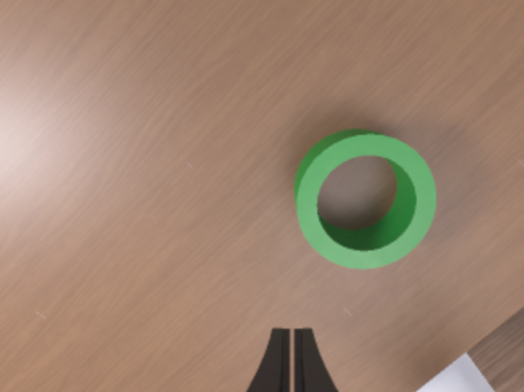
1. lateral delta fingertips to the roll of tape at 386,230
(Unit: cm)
Should be 8.0cm right.
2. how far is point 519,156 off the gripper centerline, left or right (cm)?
19.9cm right, roughly.
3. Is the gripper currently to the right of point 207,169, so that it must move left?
Yes
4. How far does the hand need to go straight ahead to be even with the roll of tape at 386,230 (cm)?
It's 21.3cm.
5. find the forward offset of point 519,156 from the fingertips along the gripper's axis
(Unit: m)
Roughly 0.243m ahead of the tips.
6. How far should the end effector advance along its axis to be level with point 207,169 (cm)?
About 23.2cm, forward only.
